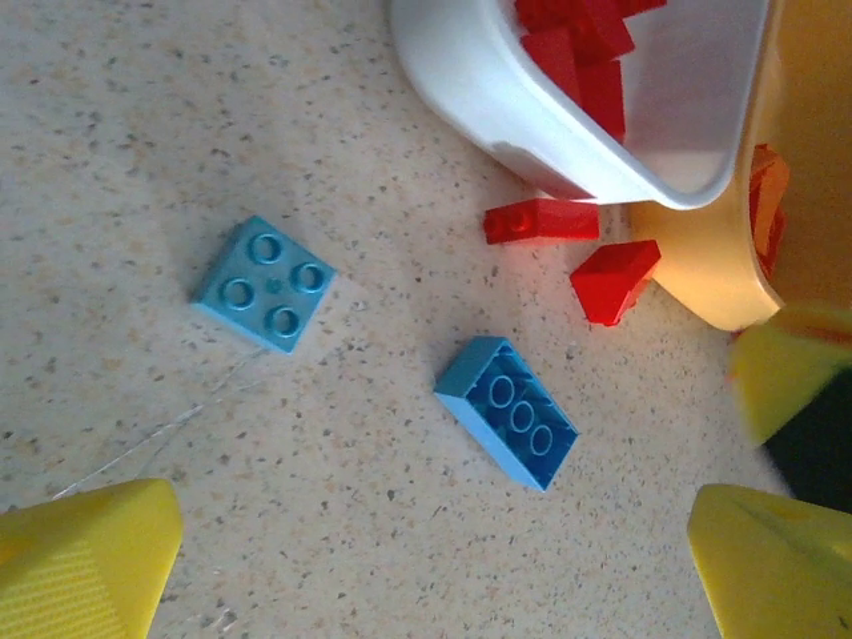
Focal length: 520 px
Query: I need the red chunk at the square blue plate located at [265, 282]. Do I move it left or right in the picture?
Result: left
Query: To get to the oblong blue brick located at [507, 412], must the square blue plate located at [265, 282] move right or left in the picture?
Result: right
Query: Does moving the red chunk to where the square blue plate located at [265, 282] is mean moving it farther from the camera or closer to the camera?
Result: closer
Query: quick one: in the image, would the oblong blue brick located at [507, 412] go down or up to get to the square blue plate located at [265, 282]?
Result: up
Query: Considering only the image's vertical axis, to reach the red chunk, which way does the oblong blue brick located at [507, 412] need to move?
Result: up
